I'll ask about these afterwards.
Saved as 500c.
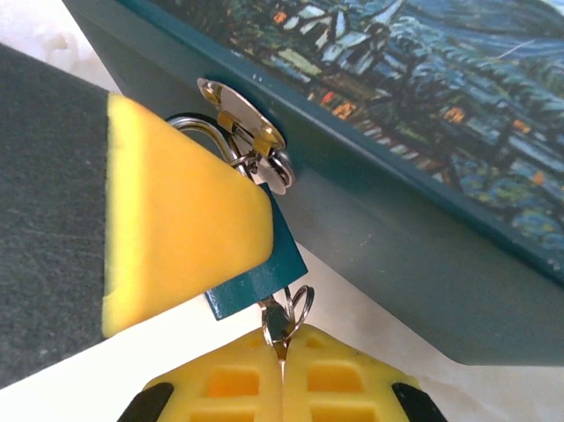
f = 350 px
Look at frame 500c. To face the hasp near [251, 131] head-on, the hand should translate one centimetre to the left and six centimetres up.
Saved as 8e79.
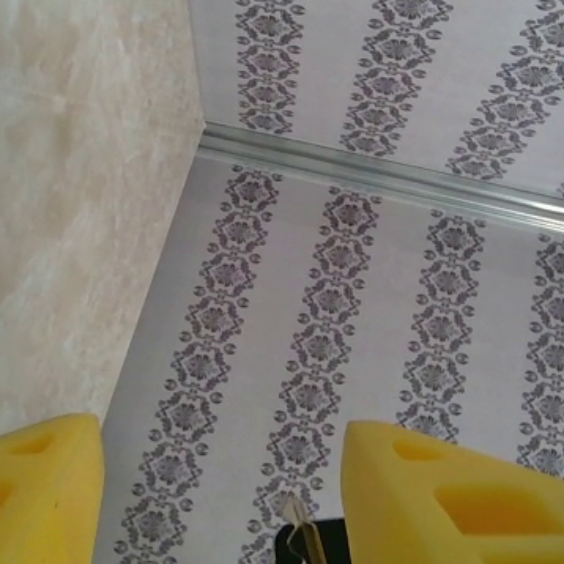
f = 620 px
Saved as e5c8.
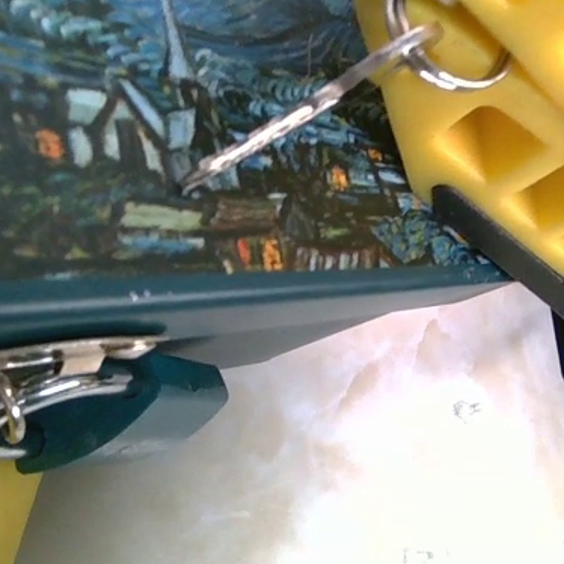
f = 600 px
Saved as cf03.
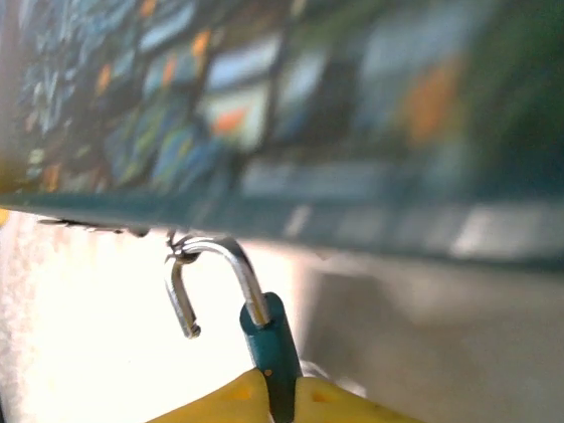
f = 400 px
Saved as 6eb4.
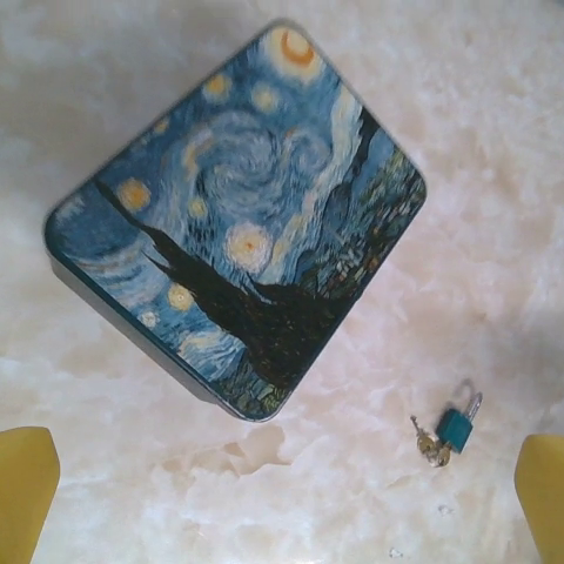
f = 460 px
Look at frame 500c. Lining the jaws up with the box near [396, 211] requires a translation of two centimetres to the right and four centimetres up.
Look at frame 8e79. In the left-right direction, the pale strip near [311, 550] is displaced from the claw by three centimetres to the right.
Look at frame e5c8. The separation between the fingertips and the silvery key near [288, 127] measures five centimetres.
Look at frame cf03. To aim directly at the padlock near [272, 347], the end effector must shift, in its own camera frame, up.
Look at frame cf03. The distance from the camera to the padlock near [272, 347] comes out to nine centimetres.
